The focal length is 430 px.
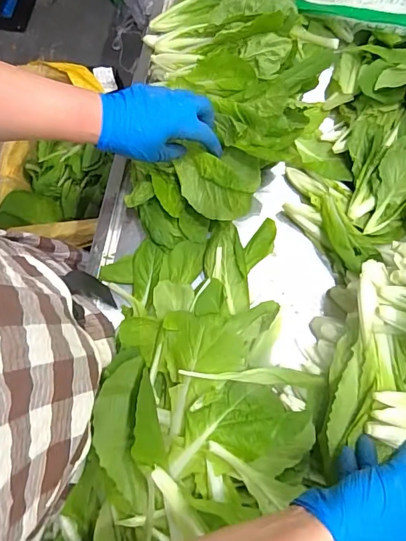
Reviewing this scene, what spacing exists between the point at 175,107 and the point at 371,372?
348 millimetres

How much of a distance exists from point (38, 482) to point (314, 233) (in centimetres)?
42.3

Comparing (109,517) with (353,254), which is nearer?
(109,517)

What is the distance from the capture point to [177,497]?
0.46 m

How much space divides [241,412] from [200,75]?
406 millimetres

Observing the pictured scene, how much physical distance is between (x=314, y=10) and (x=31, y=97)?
488 mm

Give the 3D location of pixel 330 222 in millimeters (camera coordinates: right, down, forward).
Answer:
(165, -65, 554)

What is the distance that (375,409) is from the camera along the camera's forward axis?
1.429 ft

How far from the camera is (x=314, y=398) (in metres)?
0.50

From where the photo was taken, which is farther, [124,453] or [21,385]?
[124,453]

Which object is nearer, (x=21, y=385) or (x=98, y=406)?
(x=21, y=385)

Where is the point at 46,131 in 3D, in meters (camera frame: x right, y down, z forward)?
(-0.160, -0.143, 0.426)

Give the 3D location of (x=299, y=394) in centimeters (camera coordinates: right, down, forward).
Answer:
(11.1, 13.7, 52.1)

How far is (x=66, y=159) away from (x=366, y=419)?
2.741 ft

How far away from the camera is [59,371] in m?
0.35

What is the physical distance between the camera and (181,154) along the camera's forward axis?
0.53 m

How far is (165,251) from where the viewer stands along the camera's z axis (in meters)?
0.58

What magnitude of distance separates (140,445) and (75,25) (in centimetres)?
180.4

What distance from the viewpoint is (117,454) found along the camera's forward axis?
1.530 ft

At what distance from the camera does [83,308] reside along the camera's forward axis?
49.5cm

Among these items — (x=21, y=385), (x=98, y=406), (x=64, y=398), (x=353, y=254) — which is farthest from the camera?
(x=353, y=254)

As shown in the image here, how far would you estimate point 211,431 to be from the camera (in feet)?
1.57

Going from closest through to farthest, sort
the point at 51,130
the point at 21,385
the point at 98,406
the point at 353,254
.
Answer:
the point at 21,385, the point at 51,130, the point at 98,406, the point at 353,254
